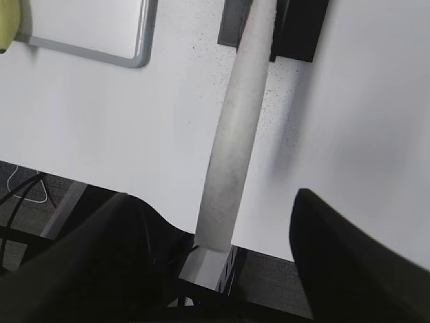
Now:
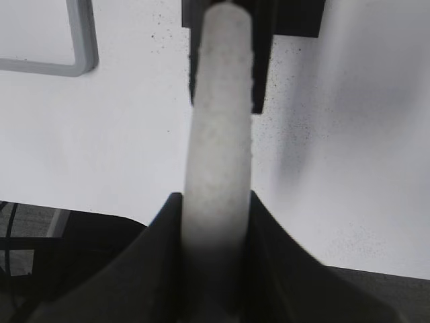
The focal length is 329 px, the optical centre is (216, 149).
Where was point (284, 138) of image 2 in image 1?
[279, 139]
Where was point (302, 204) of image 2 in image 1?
[286, 200]
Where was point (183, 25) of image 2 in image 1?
[217, 42]
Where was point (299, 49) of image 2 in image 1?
[296, 70]
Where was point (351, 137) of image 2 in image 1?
[329, 144]
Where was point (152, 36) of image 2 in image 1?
[193, 47]
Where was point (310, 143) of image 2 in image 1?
[298, 146]
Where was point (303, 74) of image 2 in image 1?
[298, 89]
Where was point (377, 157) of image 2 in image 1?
[349, 163]
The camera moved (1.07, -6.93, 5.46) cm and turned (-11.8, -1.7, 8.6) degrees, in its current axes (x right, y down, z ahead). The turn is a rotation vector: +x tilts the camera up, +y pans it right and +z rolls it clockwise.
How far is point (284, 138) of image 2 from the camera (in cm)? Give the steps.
Same point in image 1: (279, 139)
Lens distortion: small
Without the rotation = (279, 139) rotated by (11.8, 1.7, -8.6) degrees = (284, 59)
Shift in y = 59 − 138 = -79 px
Pixels from centre = 59 − 149 = -90 px
Depth = (focal length × move down − pixels from centre × move ahead) ÷ shift = (329 × (-6.93) − (-90) × 5.46) ÷ (-79) = (-2279.97 − (-491.4)) ÷ (-79) = -1788.57 ÷ (-79) = 22.6 cm
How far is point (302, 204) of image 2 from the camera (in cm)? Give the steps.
Same point in image 1: (286, 200)
Lens distortion: small
Without the rotation = (286, 200) rotated by (11.8, 1.7, -8.6) degrees = (297, 120)
Shift in y = 120 − 204 = -84 px
Pixels from centre = 120 − 149 = -29 px
Depth = (focal length × move down − pixels from centre × move ahead) ÷ shift = (329 × (-6.93) − (-29) × 5.46) ÷ (-84) = (-2279.97 − (-158.34)) ÷ (-84) = -2121.63 ÷ (-84) = 25.3 cm
